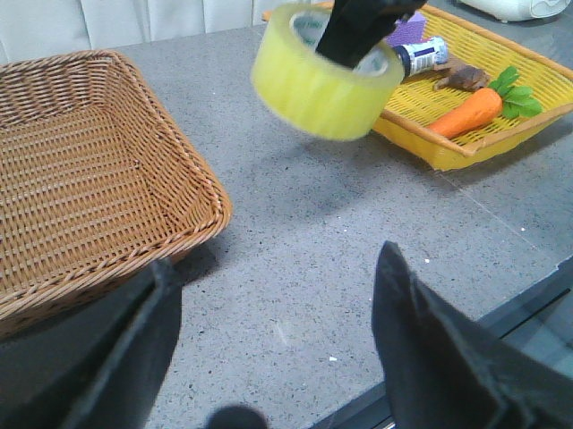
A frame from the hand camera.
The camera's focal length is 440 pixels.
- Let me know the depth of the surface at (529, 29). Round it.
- I'd say 34in.
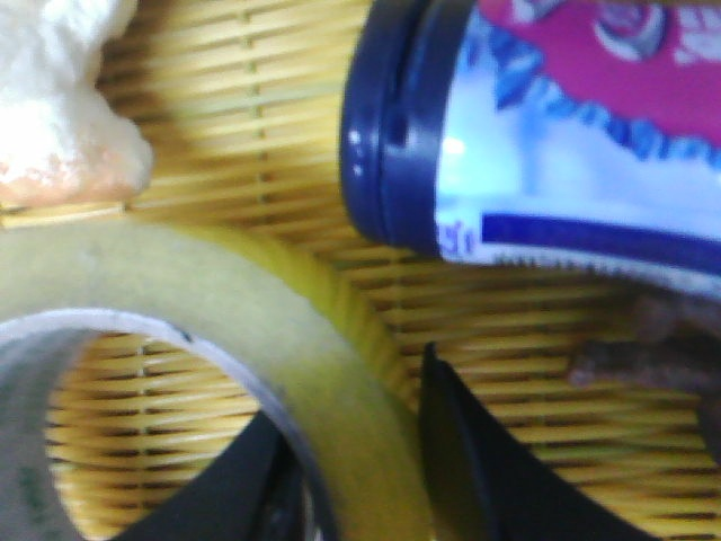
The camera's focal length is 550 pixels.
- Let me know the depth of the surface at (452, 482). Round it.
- I'd say 3in.
